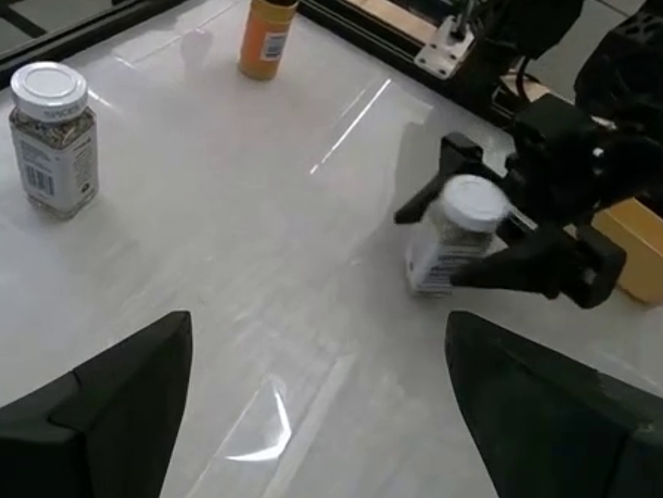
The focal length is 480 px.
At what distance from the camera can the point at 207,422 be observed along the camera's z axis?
12.06 inches

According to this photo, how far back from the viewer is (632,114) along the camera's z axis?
1.238 feet

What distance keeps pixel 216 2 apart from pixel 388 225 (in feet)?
1.28

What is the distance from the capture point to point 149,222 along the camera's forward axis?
1.250 ft

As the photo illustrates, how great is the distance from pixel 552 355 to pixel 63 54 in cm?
53.0

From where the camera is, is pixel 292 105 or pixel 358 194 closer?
pixel 358 194

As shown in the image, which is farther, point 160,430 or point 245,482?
point 245,482

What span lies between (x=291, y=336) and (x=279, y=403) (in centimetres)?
5.4

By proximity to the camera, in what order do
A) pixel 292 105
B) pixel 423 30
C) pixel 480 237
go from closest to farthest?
pixel 480 237, pixel 292 105, pixel 423 30

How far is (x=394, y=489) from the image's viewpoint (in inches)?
12.80

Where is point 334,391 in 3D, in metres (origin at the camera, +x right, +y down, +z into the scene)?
(0.001, 0.103, 0.351)

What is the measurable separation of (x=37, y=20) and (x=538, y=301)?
2.16 m

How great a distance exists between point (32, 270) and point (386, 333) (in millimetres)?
273

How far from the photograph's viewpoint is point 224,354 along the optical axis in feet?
1.11

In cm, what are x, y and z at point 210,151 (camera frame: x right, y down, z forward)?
(-11.6, -9.4, 45.4)

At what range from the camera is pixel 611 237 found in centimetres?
51.0

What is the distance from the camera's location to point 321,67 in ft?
1.99

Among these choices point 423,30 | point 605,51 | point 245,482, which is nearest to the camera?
point 245,482

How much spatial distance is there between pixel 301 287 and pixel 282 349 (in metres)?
0.06

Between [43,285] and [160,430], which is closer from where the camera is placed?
[160,430]

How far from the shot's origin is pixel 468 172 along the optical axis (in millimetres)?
412

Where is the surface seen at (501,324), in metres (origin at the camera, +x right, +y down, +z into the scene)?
(0.150, 0.067, 0.448)

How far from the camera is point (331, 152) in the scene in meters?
0.51
